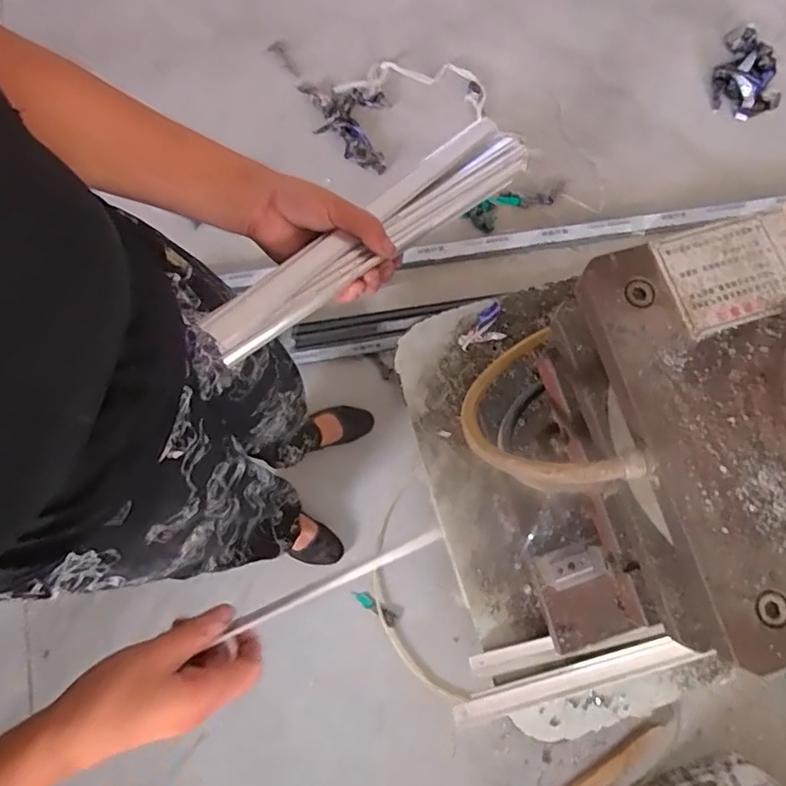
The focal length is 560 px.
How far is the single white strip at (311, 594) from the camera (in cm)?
43.3
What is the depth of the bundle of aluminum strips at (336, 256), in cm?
49.7
